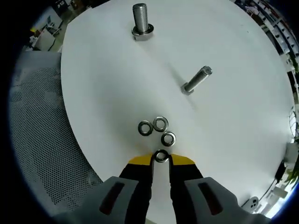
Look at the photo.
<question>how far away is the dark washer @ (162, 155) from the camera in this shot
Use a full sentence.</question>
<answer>Measured from the camera, the dark washer @ (162, 155) is 12.4cm away.</answer>
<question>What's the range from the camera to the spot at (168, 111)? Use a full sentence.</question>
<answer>The z-distance from the camera to the spot at (168, 111) is 12.9cm.</answer>
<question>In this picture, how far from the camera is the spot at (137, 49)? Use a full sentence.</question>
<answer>Along the camera's viewing axis, the spot at (137, 49) is 13.4cm out.</answer>
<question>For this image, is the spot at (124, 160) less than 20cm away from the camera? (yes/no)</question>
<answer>yes</answer>
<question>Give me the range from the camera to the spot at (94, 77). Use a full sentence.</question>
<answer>The camera is separated from the spot at (94, 77) by 13.0cm.</answer>
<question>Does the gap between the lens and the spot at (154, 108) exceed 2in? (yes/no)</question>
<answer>yes</answer>
